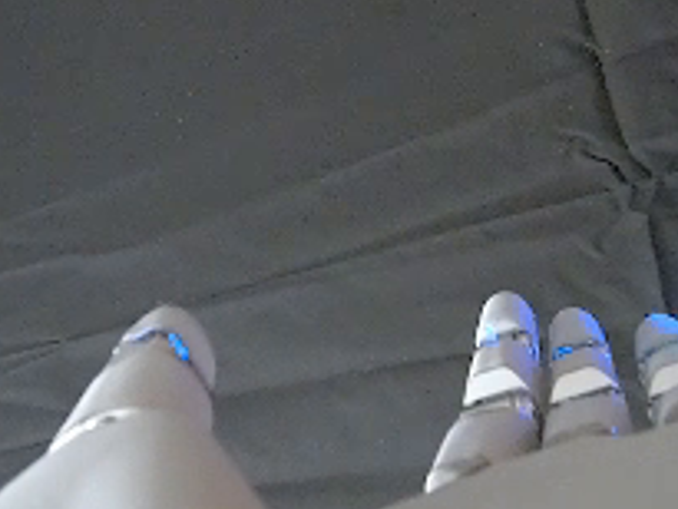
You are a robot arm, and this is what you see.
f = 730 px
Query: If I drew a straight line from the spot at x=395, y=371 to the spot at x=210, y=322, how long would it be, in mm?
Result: I'd say 205 millimetres.
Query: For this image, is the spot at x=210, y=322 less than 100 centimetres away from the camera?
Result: Yes
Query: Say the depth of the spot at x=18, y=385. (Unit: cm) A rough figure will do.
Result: That's 83 centimetres.
